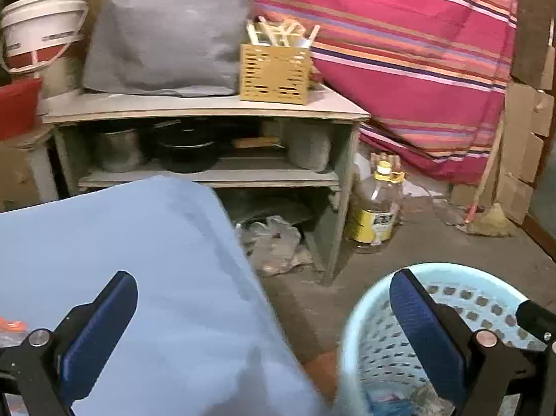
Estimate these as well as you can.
Compared with the basket at pixel [271, 73], is the blue cloth at pixel [204, 414] down or up in the picture?
down
Suppose the blue cloth at pixel [204, 414] doesn't move. Would the basket at pixel [271, 73] have to travel farther from the camera or closer to the camera to reach it?
closer
From this view, does the basket at pixel [271, 73] appear narrower than 400 mm? Return a boolean.
True
